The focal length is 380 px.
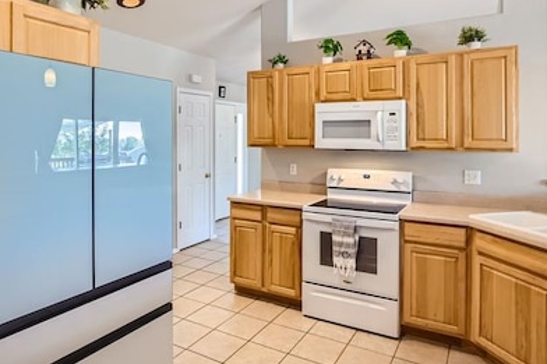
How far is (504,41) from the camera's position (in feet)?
9.13

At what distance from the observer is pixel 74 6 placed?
1.79m

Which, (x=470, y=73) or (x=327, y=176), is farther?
(x=327, y=176)

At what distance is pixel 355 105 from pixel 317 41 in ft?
2.98

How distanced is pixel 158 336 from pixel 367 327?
171 cm

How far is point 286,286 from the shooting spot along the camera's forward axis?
3.37m

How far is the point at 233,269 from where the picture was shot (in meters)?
3.65

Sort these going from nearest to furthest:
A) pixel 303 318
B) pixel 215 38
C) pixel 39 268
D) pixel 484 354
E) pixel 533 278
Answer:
pixel 39 268 → pixel 533 278 → pixel 484 354 → pixel 303 318 → pixel 215 38

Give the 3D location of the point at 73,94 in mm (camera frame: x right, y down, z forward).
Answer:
(-797, -353, 1440)

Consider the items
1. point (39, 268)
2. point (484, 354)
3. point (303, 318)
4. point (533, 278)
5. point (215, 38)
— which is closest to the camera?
point (39, 268)

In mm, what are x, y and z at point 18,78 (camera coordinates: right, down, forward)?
(-899, -367, 1268)

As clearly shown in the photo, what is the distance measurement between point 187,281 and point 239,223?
3.28ft

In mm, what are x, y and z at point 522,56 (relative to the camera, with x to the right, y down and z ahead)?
(1846, -944, 2744)

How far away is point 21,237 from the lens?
1.33m

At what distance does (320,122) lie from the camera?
130 inches

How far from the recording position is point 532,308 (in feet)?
7.28

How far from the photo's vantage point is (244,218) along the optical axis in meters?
3.50

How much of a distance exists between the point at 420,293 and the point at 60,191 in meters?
2.45

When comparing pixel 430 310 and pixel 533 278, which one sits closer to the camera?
pixel 533 278

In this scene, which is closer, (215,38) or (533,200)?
(533,200)

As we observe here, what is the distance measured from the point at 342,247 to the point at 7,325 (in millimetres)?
2177

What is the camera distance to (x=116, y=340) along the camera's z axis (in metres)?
1.72

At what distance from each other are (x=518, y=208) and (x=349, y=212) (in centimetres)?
124
